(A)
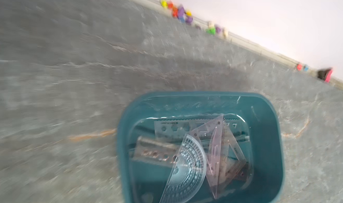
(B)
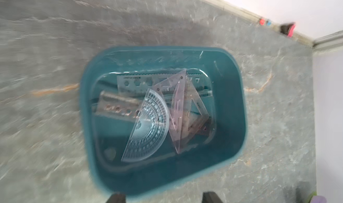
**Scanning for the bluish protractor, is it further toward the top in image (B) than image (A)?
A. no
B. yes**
B

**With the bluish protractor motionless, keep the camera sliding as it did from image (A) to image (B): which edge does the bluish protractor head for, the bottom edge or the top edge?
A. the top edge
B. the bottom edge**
A

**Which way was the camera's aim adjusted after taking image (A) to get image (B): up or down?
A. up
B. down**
B

